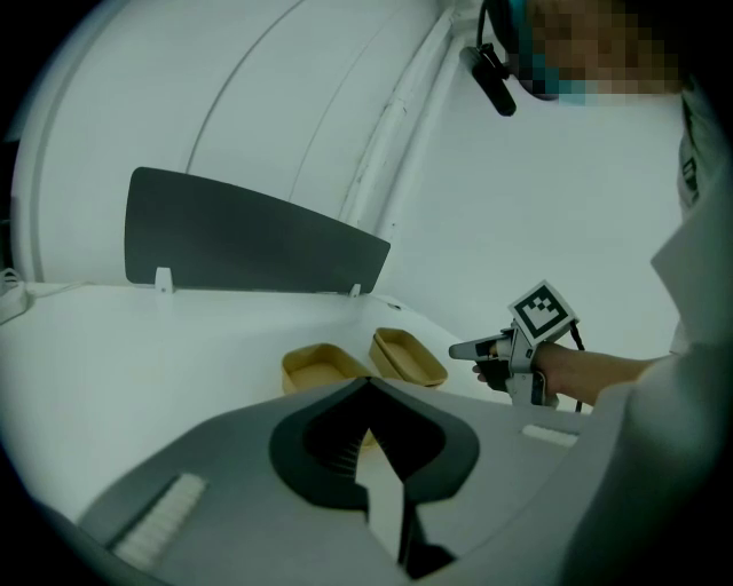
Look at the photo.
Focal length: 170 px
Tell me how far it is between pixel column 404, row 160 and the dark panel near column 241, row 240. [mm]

753 millimeters

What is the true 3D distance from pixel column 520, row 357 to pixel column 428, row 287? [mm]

661 millimeters

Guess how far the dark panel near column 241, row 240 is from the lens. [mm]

341 millimeters

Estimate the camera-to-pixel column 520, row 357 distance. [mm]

163 millimeters

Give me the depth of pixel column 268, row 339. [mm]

298 millimeters

